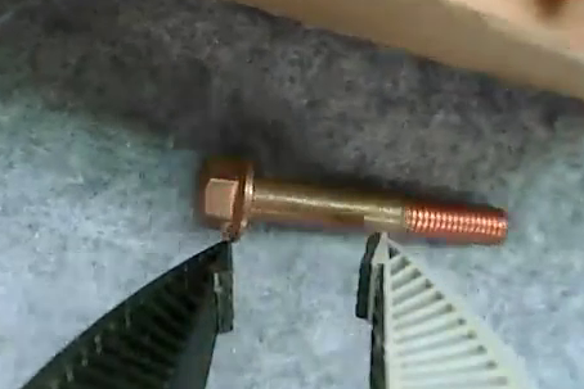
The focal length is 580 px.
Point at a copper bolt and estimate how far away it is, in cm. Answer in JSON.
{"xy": [345, 207], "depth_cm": 12.7}
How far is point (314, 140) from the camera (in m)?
0.125
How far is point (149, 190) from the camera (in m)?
0.122
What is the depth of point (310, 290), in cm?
13.3
